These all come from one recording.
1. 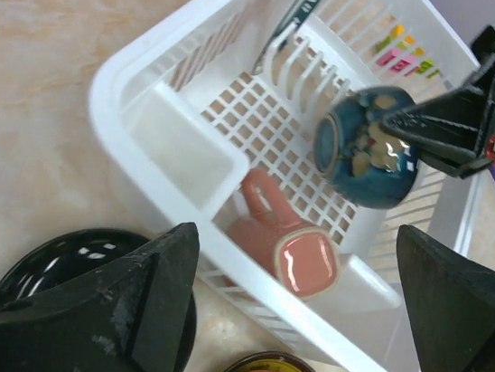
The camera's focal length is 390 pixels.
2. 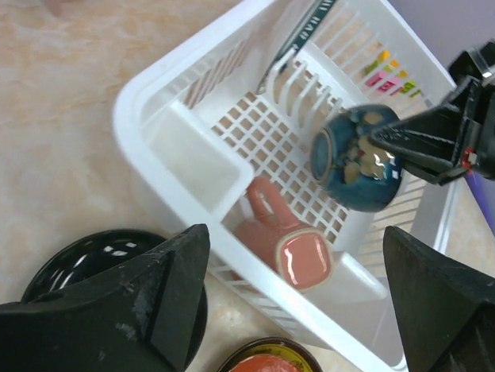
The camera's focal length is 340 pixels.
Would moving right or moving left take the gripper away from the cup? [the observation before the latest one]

Left

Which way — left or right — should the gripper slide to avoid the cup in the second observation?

Left

